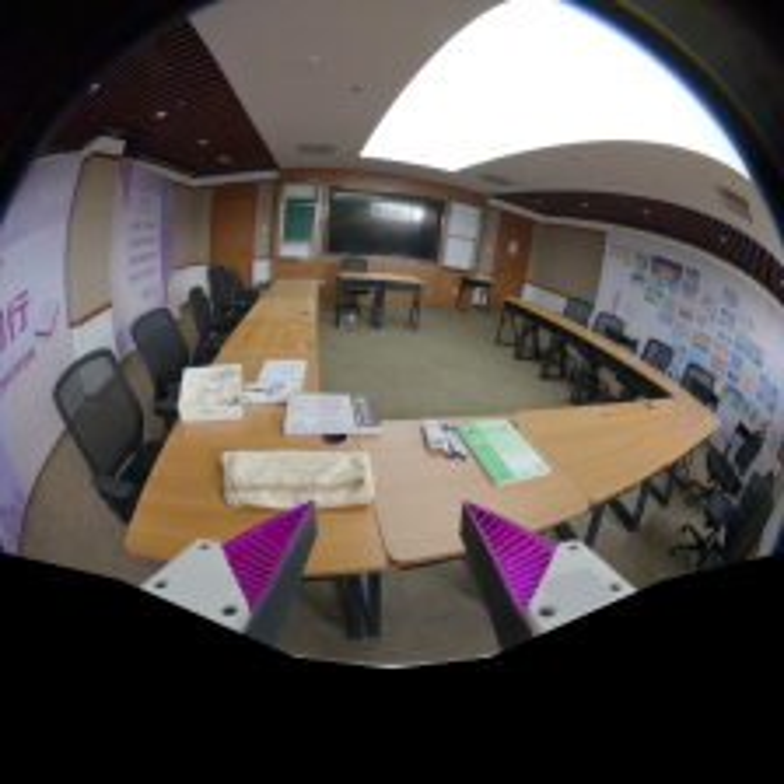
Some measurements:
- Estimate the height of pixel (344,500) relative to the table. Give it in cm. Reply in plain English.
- Relative to the table, the height of pixel (344,500) is 1.8 centimeters.
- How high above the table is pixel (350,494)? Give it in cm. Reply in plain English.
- Measured up from the table, pixel (350,494) is at 2.7 centimeters.
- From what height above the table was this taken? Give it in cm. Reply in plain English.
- The camera is 53.9 centimeters above the table.
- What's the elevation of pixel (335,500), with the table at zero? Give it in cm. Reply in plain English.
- Measured up from the table, pixel (335,500) is at 1.6 centimeters.
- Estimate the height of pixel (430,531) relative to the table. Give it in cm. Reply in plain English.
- Relative to the table, the height of pixel (430,531) is 0.0 centimeters.
